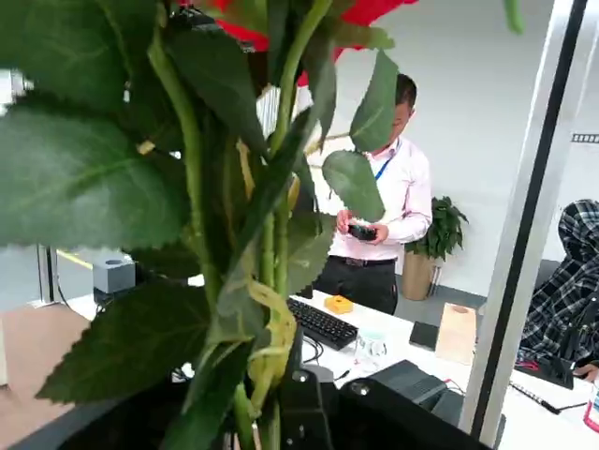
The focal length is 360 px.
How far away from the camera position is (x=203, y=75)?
0.076 metres

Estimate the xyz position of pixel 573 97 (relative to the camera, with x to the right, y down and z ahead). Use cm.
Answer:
(23.0, -11.2, 30.4)

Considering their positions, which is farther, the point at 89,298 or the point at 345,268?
the point at 345,268

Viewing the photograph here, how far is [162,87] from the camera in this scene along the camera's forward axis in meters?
0.075

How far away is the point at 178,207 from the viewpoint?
0.075m

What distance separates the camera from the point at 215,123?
0.264ft

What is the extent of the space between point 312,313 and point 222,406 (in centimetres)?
112.6

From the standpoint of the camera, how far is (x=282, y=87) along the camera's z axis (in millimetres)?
91

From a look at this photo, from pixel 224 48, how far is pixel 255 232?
40mm

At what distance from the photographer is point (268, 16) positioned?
9.1 cm

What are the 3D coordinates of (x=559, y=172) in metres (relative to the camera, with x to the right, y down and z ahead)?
(0.228, -0.051, 0.318)

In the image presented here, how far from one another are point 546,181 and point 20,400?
934 millimetres

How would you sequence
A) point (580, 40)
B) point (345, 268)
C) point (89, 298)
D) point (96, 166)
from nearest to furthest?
1. point (96, 166)
2. point (580, 40)
3. point (89, 298)
4. point (345, 268)

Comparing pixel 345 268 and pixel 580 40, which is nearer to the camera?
pixel 580 40

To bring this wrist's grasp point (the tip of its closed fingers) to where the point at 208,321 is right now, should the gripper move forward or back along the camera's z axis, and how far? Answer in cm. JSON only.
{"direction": "back", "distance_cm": 6.7}

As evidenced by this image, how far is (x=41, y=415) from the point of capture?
0.672 metres

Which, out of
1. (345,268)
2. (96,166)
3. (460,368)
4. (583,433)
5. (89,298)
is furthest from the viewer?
(345,268)

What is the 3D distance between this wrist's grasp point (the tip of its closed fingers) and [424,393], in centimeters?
72.4

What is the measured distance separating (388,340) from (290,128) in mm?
1079

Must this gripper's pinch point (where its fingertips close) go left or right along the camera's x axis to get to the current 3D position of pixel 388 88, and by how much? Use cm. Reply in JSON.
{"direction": "right", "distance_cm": 3.8}

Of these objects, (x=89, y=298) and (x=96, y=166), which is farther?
(x=89, y=298)

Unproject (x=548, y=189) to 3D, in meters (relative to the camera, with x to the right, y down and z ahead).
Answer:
(0.222, -0.036, 0.323)

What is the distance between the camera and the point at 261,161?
0.284 feet

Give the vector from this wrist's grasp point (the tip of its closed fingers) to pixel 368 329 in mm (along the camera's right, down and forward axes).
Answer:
(185, 210, 797)

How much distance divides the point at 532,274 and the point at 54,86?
1.294ft

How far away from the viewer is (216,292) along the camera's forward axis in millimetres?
82
